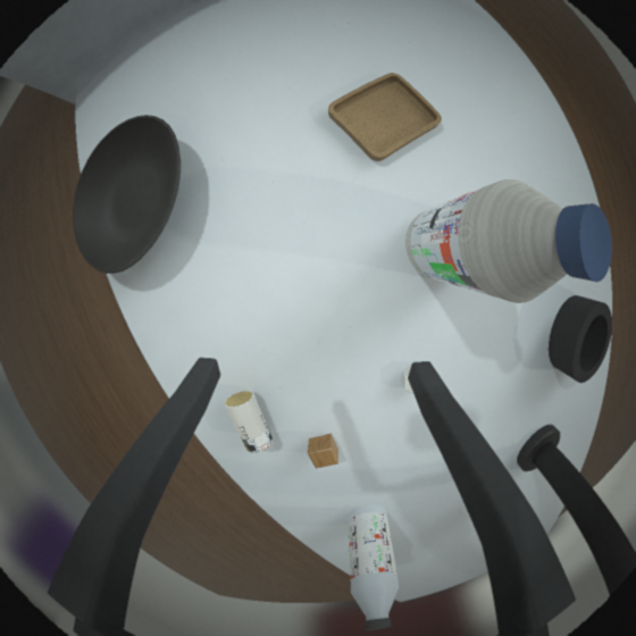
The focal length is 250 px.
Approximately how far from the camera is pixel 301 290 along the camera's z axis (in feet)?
0.73

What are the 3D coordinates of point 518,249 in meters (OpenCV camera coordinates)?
(0.086, -0.029, 0.081)

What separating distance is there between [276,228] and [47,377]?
2.70 m

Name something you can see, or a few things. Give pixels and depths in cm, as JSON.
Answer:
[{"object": "bottle", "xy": [509, 242], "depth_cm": 8.3}, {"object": "battery", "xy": [249, 421], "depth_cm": 22.6}, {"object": "tray", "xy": [384, 115], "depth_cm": 17.5}, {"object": "block", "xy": [323, 451], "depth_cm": 23.6}, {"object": "bowl", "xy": [126, 193], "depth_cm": 19.9}]

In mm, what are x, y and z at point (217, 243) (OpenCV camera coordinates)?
(-94, -70, 215)

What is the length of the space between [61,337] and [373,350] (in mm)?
2115

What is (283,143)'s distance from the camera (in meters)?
0.19

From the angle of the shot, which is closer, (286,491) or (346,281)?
(346,281)

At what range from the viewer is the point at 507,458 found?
27.2 cm

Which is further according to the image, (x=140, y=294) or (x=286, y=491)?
(x=286, y=491)

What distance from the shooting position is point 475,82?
154 millimetres

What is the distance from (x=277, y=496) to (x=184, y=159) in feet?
1.44

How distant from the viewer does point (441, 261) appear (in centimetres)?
14.6

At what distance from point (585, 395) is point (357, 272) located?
1.544ft

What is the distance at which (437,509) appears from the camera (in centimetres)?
30.1

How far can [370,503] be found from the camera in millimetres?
294

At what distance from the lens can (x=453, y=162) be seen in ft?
0.61

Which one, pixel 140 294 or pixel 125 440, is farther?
pixel 125 440
